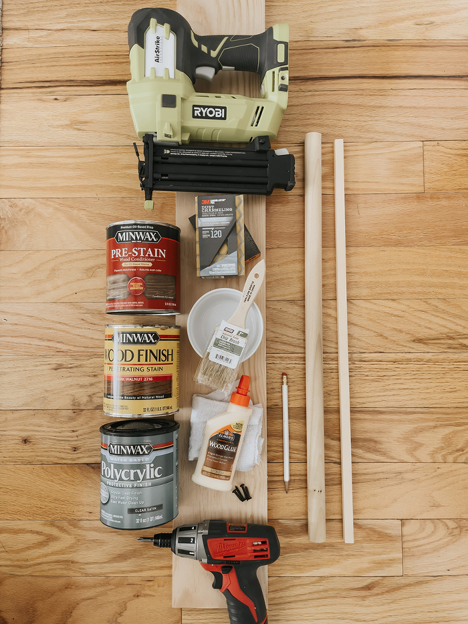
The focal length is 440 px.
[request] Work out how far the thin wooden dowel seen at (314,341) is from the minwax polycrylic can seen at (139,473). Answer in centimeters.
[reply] 31.7 centimeters
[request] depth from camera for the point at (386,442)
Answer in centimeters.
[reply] 70.1 centimeters
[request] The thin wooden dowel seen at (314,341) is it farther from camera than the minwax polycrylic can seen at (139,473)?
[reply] yes
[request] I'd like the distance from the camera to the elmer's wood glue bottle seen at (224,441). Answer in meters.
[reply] 0.630 meters
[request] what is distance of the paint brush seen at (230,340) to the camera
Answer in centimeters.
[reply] 61.9 centimeters
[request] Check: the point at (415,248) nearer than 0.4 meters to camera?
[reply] no
